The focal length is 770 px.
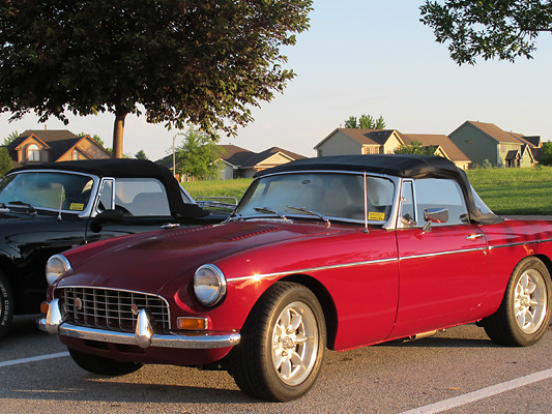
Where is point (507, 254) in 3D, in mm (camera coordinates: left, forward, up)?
(-1978, 6529, -402)

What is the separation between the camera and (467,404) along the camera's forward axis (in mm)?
4833

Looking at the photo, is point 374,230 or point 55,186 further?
point 55,186

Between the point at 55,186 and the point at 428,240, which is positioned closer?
the point at 428,240

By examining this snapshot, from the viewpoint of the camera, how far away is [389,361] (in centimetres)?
612

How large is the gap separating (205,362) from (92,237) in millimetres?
3292

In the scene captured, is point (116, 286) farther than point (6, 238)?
No

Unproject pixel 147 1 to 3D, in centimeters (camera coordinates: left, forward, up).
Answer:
(231, 1390, 371)

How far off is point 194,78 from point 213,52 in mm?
589

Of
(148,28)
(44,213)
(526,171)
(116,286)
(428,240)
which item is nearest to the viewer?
(116,286)

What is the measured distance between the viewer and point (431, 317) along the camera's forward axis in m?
5.85

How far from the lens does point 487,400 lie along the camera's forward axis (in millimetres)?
4933

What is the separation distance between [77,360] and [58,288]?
70 centimetres

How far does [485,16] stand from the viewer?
1285 centimetres

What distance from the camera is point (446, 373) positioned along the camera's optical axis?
18.7 feet

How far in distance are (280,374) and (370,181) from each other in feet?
6.14

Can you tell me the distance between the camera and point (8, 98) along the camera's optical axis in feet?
48.9

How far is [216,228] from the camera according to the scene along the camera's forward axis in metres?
5.85

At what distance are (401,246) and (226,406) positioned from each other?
1.76m

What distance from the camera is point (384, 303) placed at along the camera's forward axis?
545 cm

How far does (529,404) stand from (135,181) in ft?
16.3

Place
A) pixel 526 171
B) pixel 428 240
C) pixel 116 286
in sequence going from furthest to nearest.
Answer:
pixel 526 171
pixel 428 240
pixel 116 286

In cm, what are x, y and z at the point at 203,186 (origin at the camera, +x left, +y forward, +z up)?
(652, 6936, 182)
